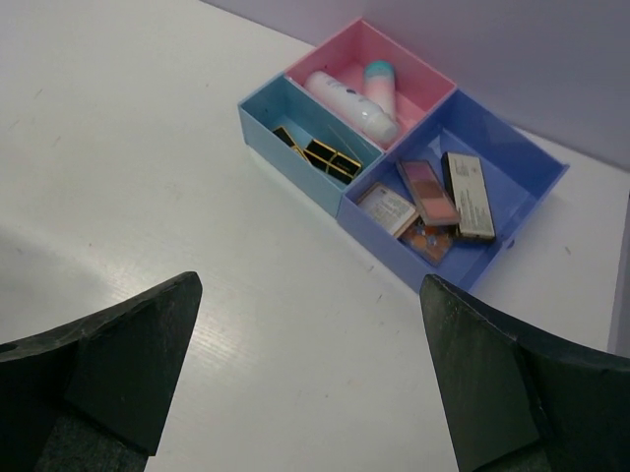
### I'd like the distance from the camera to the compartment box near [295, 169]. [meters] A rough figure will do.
about 0.46 meters

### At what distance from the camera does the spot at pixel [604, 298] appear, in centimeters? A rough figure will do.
about 47 centimeters

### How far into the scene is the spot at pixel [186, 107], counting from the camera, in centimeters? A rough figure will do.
about 53 centimeters

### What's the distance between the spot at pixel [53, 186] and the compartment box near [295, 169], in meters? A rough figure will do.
about 0.30 meters

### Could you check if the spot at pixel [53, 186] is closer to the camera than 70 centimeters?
yes

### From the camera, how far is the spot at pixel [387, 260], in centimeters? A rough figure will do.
about 45 centimeters

